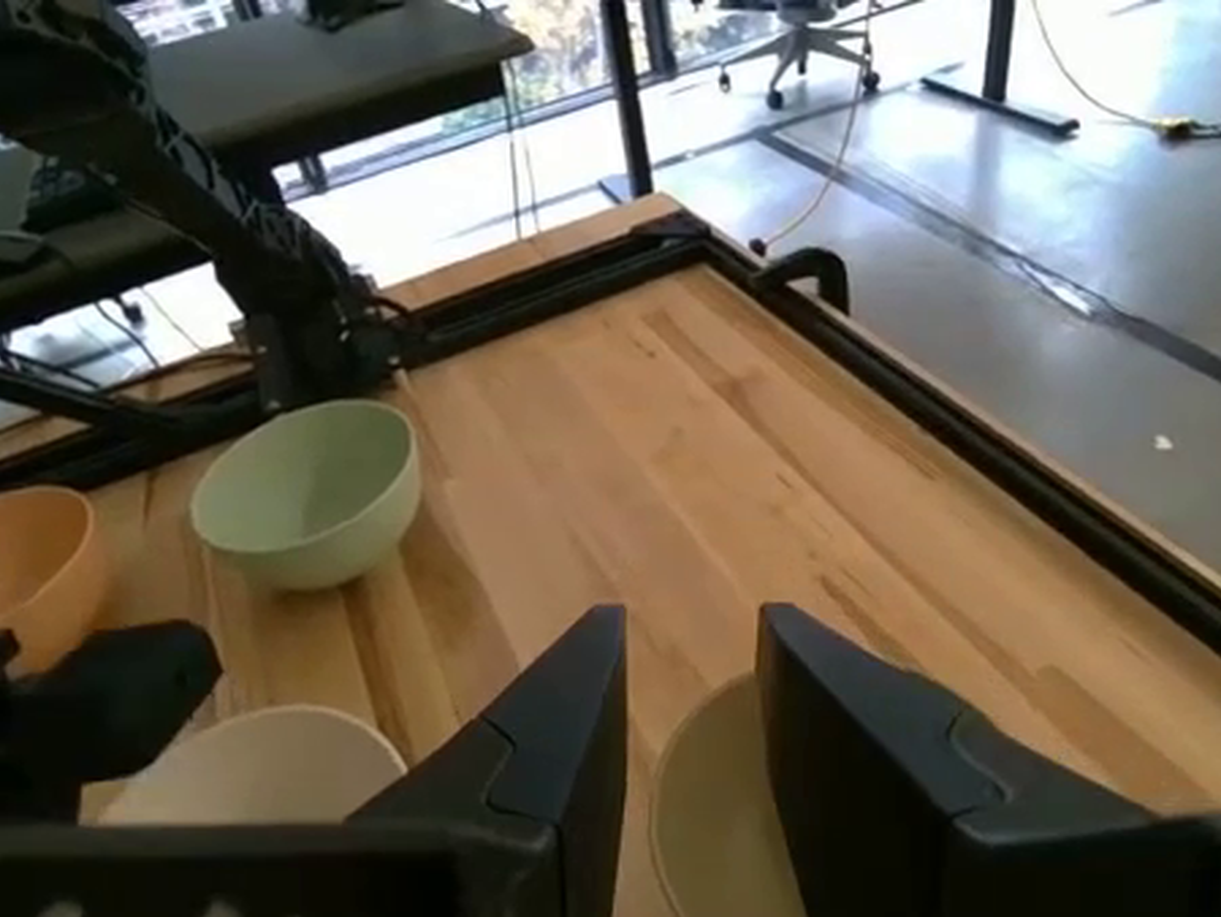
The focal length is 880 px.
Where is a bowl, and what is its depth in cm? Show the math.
Pixel: (310, 489)
Endpoints: (194, 511), (418, 483)
Apparent size = sqrt((418 - 194)^2 + (511 - 483)^2) = 226 px
Physical size ≈ 14.8 cm
Distance = focal length * physical size / apparent size = 880 * 14.8 / 226 = 57.6 cm
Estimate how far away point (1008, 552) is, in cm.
52.3
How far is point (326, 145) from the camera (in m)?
1.040
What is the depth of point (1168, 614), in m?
0.472
